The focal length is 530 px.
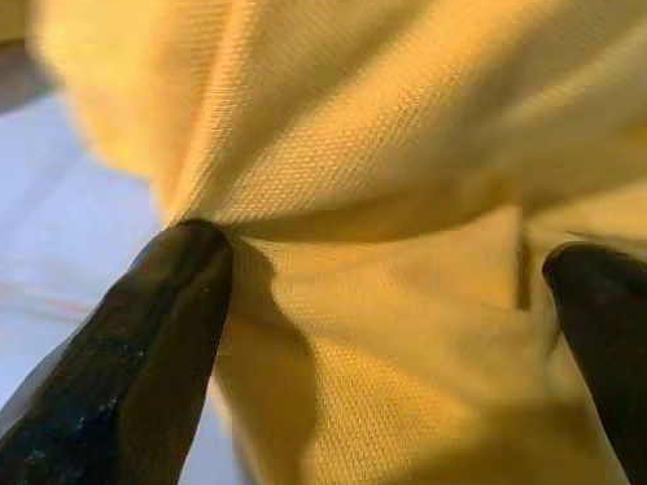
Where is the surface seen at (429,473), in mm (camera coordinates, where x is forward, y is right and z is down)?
(100, 21, 45)

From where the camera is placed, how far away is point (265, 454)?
0.091m

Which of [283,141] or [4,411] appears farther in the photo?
[283,141]

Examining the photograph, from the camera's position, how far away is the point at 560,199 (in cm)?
10.1

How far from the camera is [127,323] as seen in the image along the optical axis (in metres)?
0.070

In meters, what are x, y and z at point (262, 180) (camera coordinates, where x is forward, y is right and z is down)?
(0.090, -0.010, -0.010)

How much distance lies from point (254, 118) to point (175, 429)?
0.161 feet

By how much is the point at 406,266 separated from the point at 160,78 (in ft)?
0.183

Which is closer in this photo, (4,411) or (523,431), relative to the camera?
(4,411)

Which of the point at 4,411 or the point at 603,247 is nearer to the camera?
the point at 4,411

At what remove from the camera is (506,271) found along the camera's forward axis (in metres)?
0.102

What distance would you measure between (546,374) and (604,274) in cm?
2.3

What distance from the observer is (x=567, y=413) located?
3.77 inches

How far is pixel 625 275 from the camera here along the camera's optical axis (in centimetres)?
8.2

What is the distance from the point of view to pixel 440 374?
0.330 ft

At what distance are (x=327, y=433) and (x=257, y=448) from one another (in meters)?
0.012

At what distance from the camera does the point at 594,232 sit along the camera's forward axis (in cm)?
10.4

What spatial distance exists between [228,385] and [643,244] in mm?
89

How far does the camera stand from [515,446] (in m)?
0.099

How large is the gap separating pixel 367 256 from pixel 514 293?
0.030 m

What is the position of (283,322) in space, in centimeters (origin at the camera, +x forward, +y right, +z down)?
(9.8, -0.7, 1.5)
